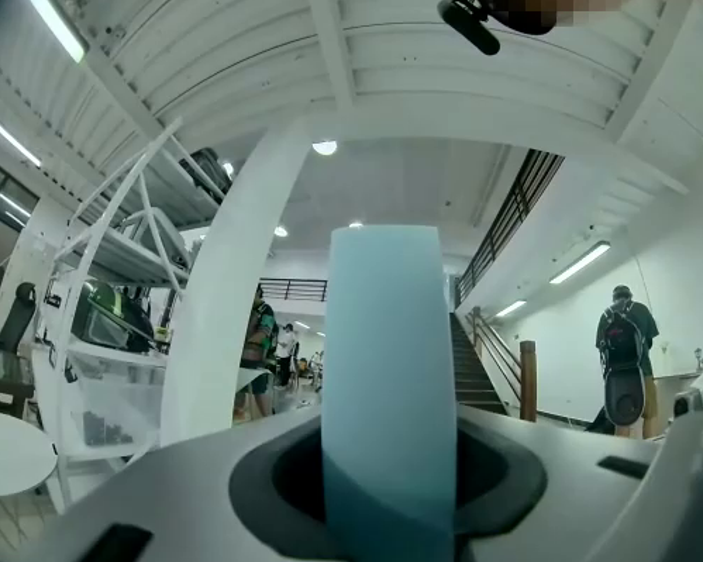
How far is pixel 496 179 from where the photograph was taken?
16.107 feet

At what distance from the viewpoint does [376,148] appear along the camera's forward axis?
4894 mm

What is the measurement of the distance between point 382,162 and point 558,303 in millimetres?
5197

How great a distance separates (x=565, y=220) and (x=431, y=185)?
444.9cm

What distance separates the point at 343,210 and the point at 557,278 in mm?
6134

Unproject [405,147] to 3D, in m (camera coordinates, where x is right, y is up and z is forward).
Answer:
(1.239, 3.364, 4.764)

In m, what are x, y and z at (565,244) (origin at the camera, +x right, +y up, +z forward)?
(2.875, 0.564, 2.048)

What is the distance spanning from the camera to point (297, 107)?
139.7 centimetres

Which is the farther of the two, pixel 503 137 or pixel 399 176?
pixel 399 176

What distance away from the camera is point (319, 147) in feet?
13.657

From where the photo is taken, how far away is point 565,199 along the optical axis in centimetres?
153.0

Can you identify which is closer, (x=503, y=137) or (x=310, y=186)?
(x=503, y=137)

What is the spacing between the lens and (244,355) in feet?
5.192

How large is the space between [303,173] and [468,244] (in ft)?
18.911

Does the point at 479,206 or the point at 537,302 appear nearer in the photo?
the point at 537,302

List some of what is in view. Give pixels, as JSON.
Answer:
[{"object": "folder", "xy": [383, 354]}]

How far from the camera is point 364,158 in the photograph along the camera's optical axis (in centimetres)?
518.6

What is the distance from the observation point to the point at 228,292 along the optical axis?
935 millimetres
